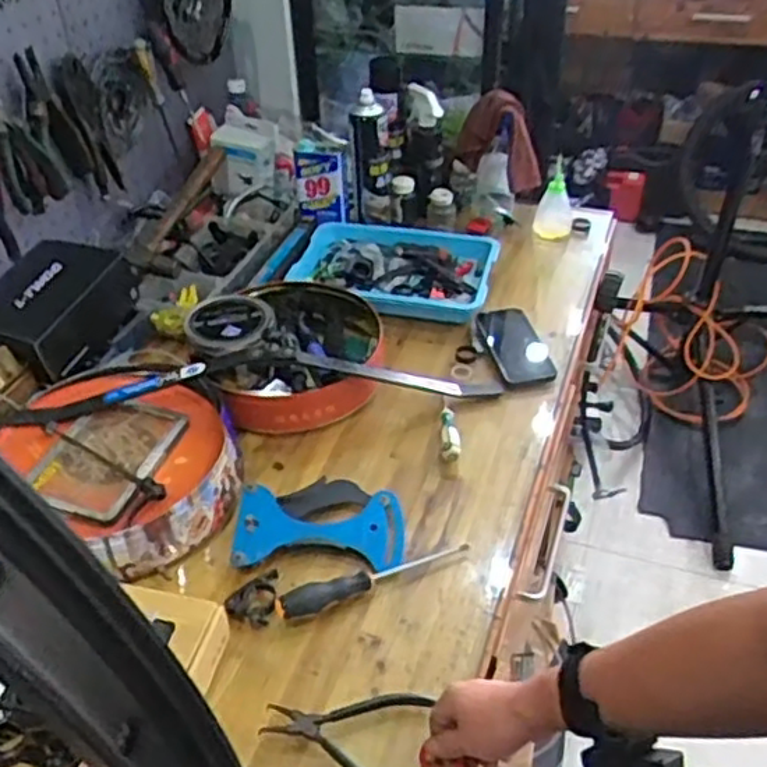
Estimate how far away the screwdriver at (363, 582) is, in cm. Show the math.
Edge pixels: (276, 610), (468, 546)
Real span across the view ≈ 22.2 cm
Span in the image = √((468 - 276)² + (610 - 546)²) = 202 px
Focal length ≈ 810 px
Depth = focal length × real span / span in the image = 810 × 22.2 / 202 = 89.0 cm
